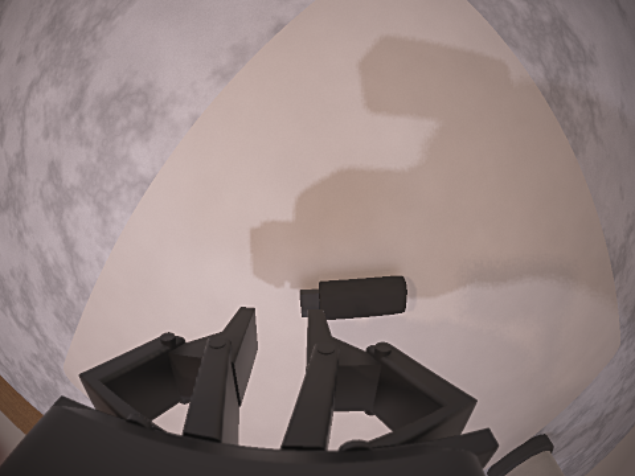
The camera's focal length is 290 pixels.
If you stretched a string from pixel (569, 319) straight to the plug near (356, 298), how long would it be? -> 18.4 cm
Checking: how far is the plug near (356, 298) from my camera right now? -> 12.7 cm
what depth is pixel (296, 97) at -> 11.5 cm
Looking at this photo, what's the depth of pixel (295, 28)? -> 10.5 cm
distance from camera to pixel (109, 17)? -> 9.6 cm
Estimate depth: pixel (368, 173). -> 12.5 cm
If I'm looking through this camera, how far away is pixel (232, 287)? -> 14.0 cm
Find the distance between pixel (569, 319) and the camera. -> 15.4 cm
